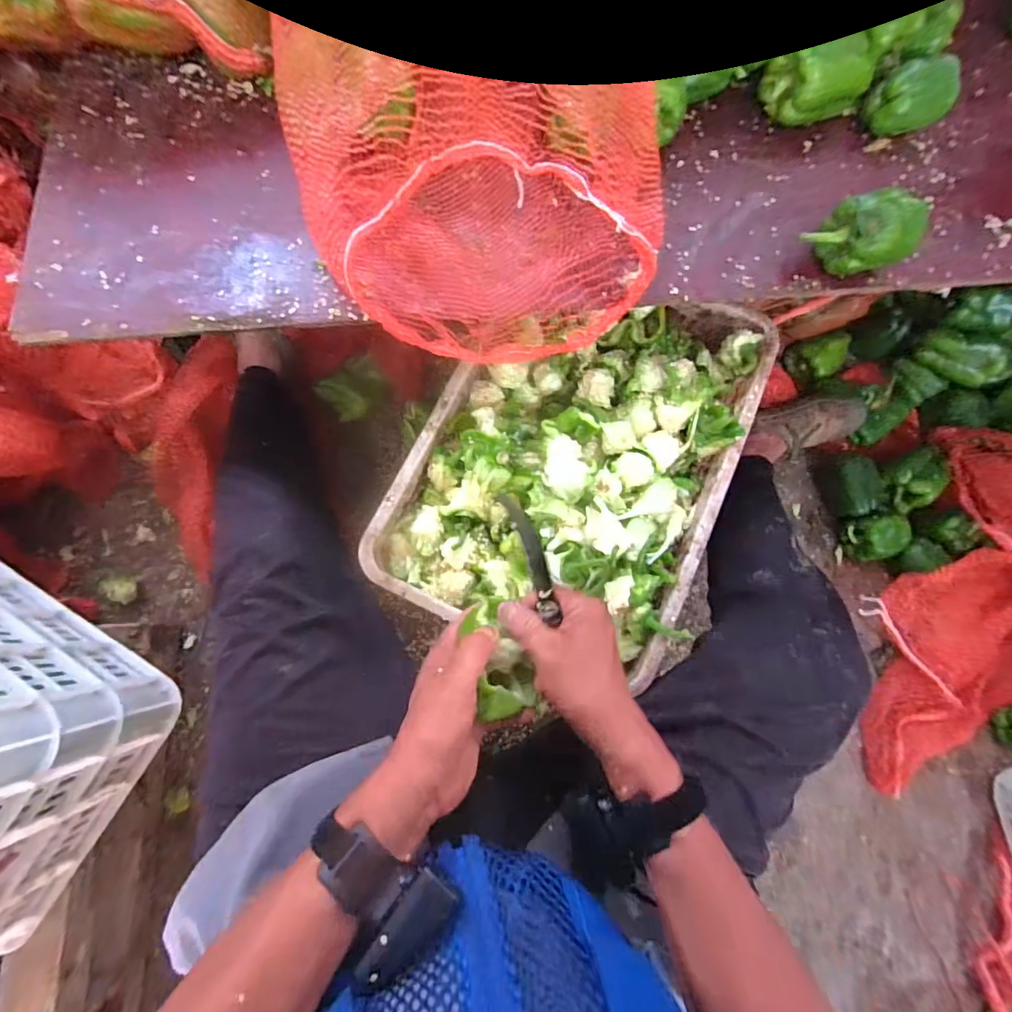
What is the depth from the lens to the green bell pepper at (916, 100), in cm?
58.2
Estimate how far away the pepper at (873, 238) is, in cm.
52.3
